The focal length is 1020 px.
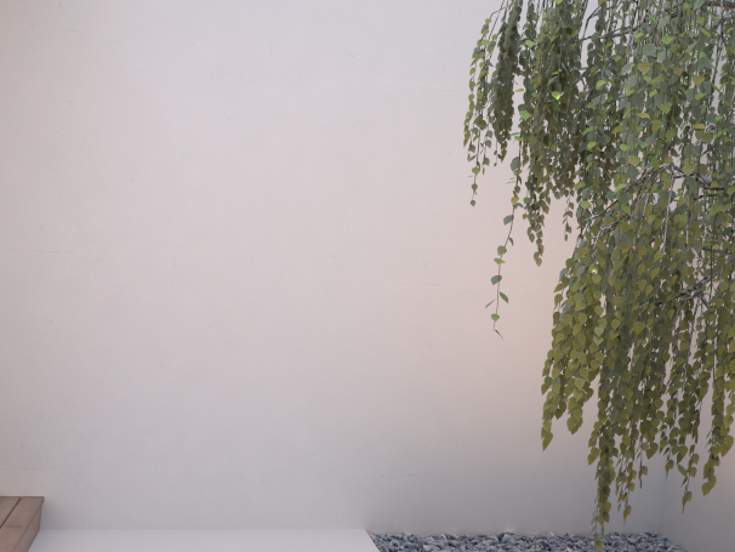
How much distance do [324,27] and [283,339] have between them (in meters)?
1.35

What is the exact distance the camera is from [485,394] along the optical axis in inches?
187

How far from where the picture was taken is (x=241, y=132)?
179 inches

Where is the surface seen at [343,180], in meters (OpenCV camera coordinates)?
(-0.10, -0.42, 4.63)

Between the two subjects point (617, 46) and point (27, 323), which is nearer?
point (617, 46)

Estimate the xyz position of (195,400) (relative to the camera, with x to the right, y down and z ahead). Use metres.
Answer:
(-0.70, 0.53, 4.54)

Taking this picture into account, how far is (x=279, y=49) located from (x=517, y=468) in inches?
85.7

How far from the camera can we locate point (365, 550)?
4299 mm

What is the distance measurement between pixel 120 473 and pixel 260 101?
1.65 m

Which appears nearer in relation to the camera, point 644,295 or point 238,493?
point 644,295

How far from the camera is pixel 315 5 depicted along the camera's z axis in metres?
4.59

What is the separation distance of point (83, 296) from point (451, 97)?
175cm

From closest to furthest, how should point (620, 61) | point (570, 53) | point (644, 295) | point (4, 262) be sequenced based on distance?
point (644, 295), point (570, 53), point (620, 61), point (4, 262)

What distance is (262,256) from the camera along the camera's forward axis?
4577 mm

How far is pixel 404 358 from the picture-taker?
468 cm

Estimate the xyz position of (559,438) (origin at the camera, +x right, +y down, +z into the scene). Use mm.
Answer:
(927, 781, 4806)

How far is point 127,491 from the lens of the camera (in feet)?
14.8

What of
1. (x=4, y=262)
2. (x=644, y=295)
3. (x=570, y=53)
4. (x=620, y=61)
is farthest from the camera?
(x=4, y=262)

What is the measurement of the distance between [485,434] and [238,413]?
3.66 feet

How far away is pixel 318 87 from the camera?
15.1 feet

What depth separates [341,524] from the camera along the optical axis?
4.65 m

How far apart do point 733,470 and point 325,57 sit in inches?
101
